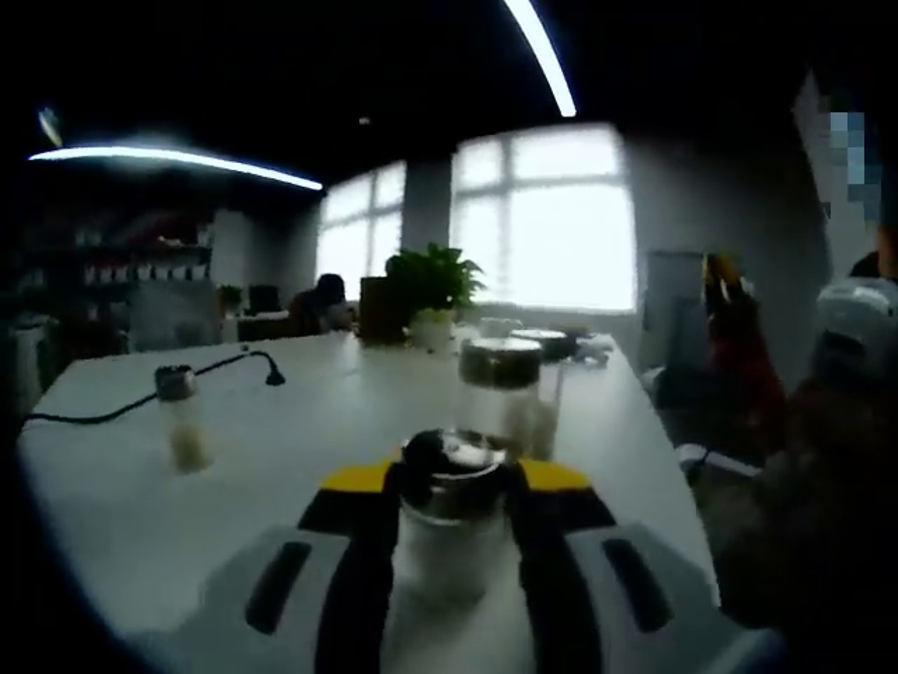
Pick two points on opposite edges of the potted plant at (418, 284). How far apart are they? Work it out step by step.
True size ≈ 32.1 cm
Edges: (386, 266), (459, 309)
Apparent size = √((459 − 386)² + (309 − 266)²) = 85 px
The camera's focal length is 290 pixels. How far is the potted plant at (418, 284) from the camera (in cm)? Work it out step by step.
Depth = focal length × true size ÷ apparent size = 290 × 32.1 ÷ 85 = 109.5 cm
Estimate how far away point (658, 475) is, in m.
0.206
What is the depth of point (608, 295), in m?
2.199
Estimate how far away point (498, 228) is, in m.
2.650
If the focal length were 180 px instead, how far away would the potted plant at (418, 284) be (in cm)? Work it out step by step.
Depth = focal length × true size ÷ apparent size = 180 × 32.1 ÷ 85 = 68.0 cm
